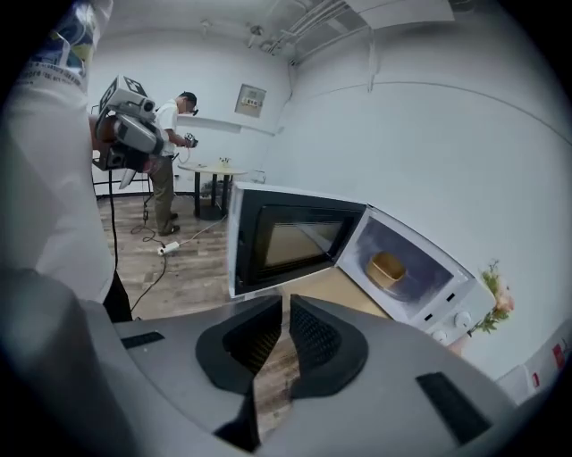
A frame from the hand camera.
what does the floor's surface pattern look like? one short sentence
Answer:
The floor has a wood-plank pattern in greyish brown tones.
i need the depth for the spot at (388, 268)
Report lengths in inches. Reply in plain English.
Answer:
Its depth is about 17.3 inches.
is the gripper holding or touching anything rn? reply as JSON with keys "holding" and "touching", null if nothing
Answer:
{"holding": null, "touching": null}
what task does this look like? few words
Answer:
Putting in or taking out microwave contents
